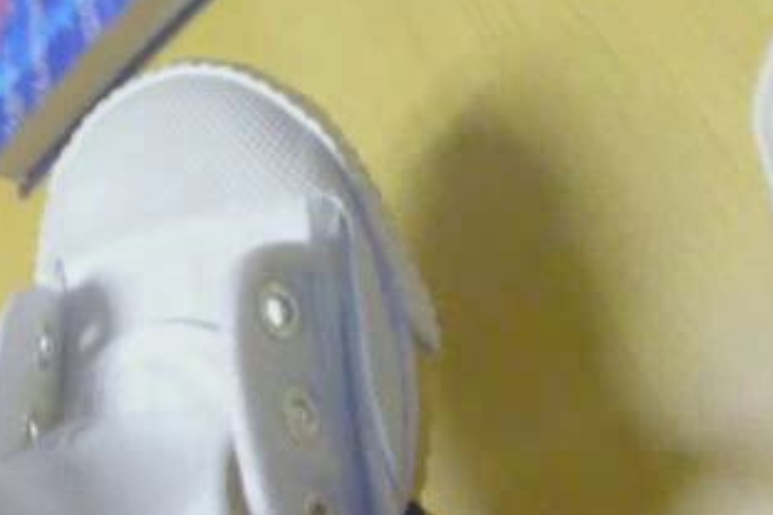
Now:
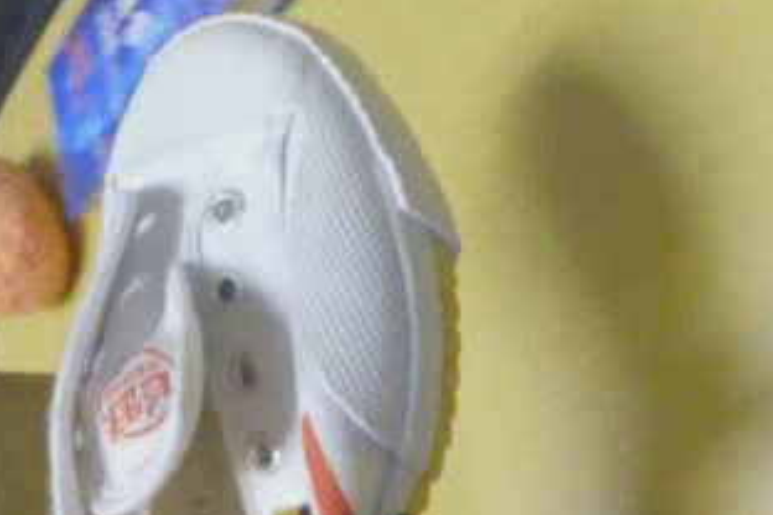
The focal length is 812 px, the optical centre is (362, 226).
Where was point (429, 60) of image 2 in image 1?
[434, 23]
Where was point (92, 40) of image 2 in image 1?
out of view
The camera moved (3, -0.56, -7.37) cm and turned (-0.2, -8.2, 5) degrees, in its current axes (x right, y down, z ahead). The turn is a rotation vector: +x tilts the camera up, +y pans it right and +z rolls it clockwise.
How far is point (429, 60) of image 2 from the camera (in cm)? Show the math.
In image 1: (434, 23)
Lens distortion: too large to triangulate
Estimated depth ≈ 36.0 cm
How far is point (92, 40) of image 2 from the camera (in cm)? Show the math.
In image 1: out of view, so can't triangulate
Estimated depth ≈ 53.7 cm
